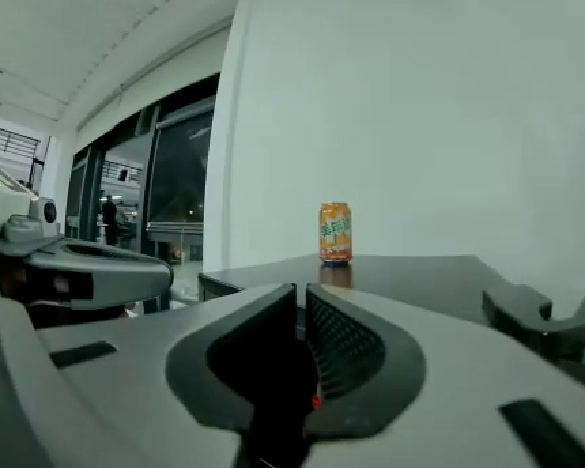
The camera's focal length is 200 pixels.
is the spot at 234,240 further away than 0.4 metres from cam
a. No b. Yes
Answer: b
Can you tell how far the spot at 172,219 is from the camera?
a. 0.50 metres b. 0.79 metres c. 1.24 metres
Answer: c
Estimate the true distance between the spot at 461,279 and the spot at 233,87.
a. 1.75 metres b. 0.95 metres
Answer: b
